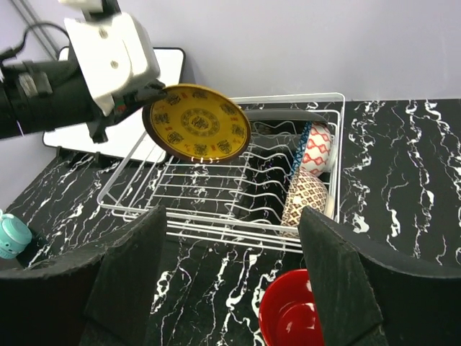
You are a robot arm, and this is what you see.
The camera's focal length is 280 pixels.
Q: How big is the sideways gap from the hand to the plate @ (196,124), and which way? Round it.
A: left by 5cm
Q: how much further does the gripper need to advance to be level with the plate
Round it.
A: around 24cm
